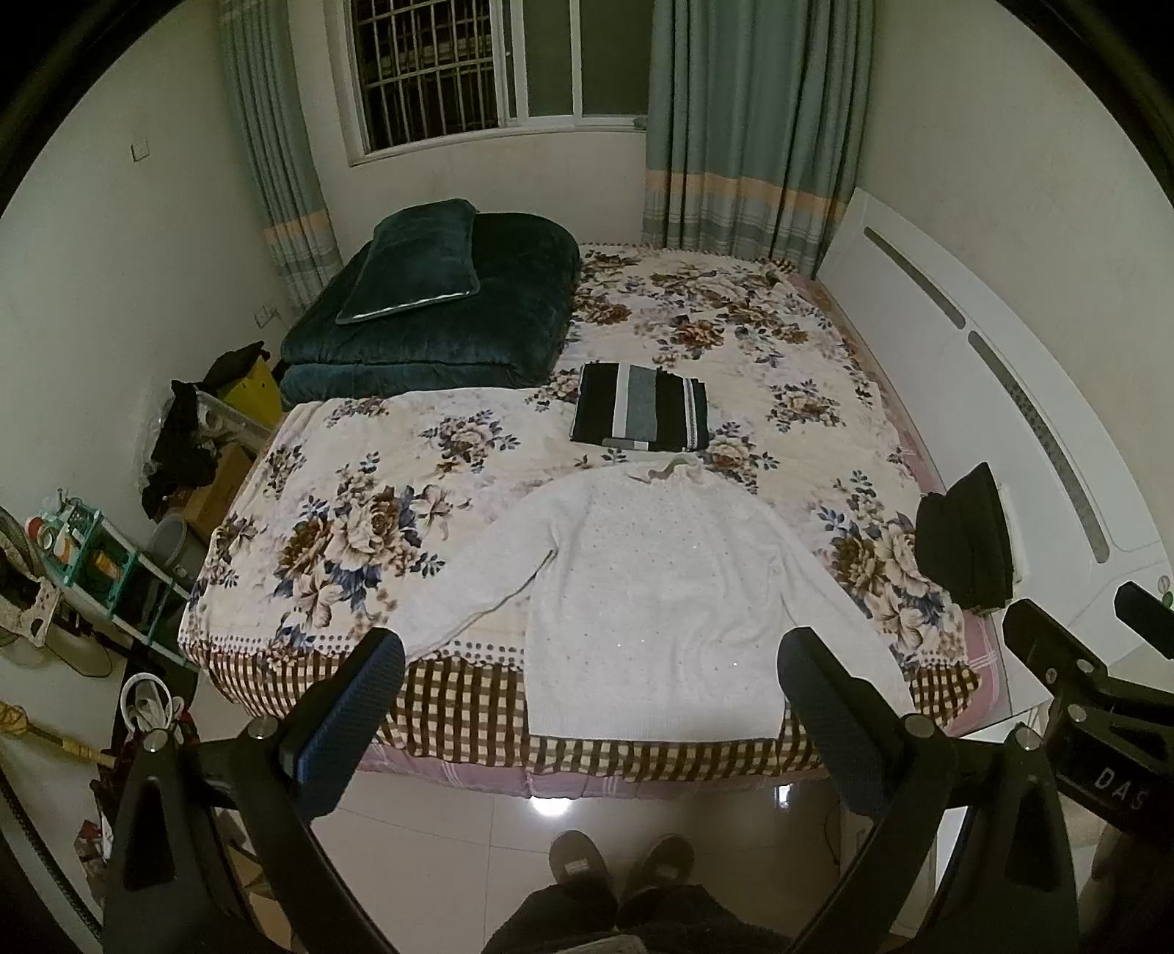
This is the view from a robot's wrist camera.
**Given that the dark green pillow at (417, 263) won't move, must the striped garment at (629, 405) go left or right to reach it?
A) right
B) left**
B

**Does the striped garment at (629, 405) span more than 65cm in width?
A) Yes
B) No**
B

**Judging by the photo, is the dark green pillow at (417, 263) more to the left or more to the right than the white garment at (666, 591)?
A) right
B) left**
B

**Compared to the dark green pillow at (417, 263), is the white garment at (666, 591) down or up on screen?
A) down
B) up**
A

